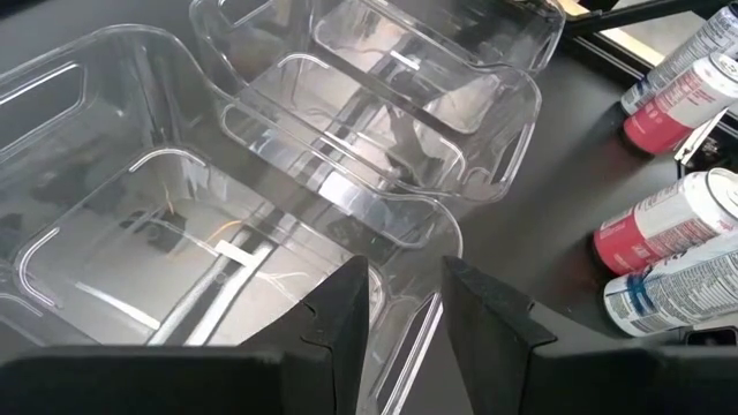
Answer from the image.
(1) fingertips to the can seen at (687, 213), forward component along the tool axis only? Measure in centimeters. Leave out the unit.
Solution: 23.5
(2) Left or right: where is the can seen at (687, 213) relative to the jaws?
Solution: right
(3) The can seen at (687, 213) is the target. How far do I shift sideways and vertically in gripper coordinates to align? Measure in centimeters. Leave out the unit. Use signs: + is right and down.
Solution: (29.0, 6.8)
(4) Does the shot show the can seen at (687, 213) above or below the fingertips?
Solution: above
